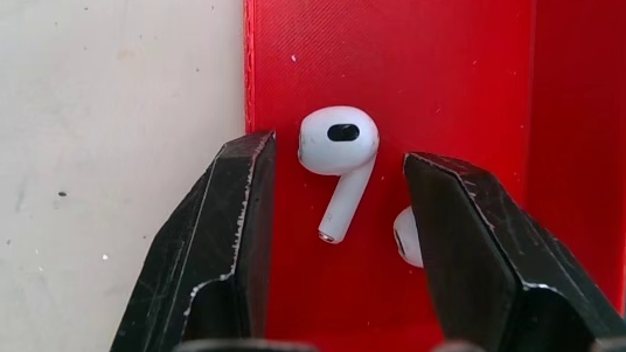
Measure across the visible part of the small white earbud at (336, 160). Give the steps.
True span ≈ 3.1 cm
Endpoints: (326, 241), (343, 106)
Apparent span = √((343 − 326)² + (241 − 106)²) = 136 px
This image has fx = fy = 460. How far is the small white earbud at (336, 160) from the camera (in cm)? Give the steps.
Depth = focal length × true span ÷ apparent span = 460 × 3.1 ÷ 136 = 10.5 cm
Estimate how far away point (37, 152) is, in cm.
10.6
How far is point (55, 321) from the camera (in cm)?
10.9
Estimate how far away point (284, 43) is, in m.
0.108
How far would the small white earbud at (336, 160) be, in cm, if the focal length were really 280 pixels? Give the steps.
Depth = focal length × true span ÷ apparent span = 280 × 3.1 ÷ 136 = 6.4 cm
